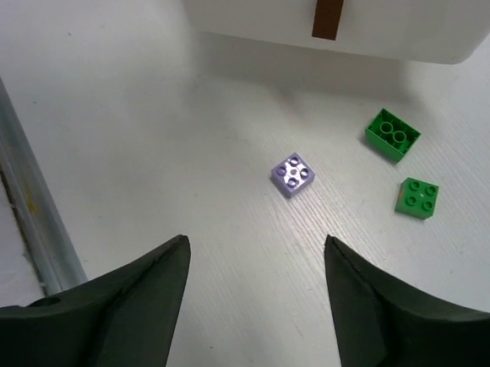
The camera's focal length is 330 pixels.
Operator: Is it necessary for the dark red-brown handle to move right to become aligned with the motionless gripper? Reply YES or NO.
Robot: NO
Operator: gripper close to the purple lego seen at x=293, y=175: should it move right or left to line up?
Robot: Right
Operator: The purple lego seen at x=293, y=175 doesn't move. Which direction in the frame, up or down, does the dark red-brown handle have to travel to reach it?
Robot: Down
